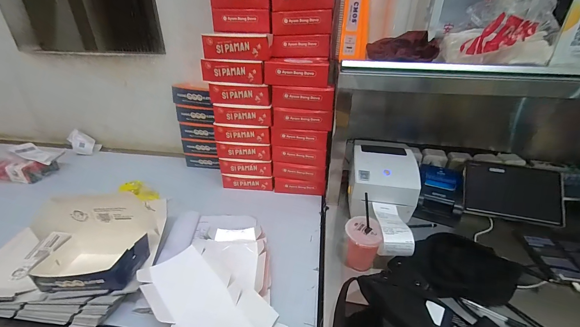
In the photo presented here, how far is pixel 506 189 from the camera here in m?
0.834

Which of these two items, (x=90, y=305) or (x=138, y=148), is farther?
(x=138, y=148)

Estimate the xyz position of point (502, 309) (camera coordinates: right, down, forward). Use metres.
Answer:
(0.437, 0.301, 0.548)

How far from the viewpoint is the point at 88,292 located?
532 mm

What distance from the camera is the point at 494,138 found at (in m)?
1.182

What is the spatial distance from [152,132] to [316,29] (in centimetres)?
83.8

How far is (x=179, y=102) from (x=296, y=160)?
48.1cm

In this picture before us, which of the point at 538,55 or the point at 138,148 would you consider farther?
the point at 138,148

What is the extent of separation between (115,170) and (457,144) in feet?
5.091

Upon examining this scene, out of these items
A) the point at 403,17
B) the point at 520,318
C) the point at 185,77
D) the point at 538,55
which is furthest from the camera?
the point at 185,77

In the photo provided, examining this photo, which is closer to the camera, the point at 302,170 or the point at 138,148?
the point at 302,170

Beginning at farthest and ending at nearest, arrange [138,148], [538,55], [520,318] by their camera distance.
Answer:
[138,148] → [538,55] → [520,318]

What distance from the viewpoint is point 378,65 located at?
2.167 ft

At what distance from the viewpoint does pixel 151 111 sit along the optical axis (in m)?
1.151

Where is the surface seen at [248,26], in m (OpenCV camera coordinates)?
(-0.126, -0.420, 0.813)

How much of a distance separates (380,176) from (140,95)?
102.7cm

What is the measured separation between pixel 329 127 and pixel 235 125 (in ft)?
0.949

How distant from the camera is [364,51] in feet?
2.411

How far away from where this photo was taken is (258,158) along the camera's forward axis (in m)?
0.882

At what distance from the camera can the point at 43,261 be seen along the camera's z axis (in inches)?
22.59

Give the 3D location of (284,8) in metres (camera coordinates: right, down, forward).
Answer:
(-0.017, -0.452, 0.778)

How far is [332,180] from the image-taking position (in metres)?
0.805

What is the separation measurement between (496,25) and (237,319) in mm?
827
